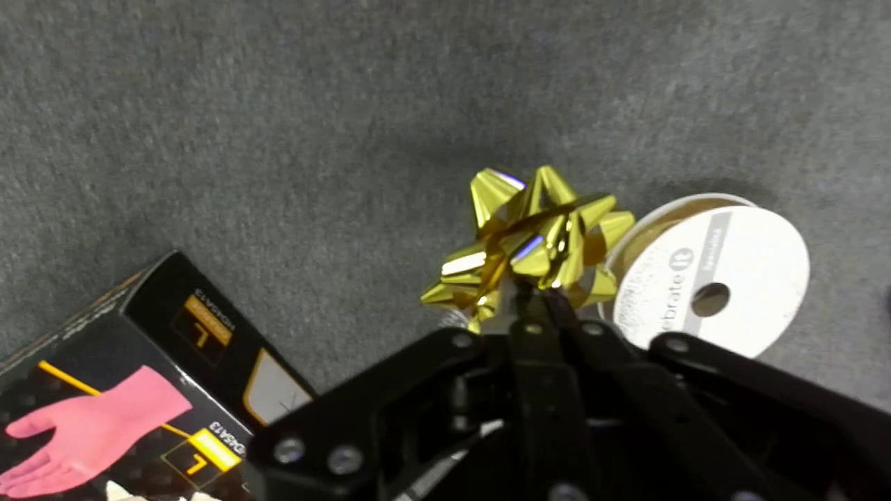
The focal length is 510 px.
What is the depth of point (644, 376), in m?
0.10
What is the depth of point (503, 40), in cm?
21.1
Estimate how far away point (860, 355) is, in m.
0.30
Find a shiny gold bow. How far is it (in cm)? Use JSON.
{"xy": [550, 237], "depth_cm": 15.4}
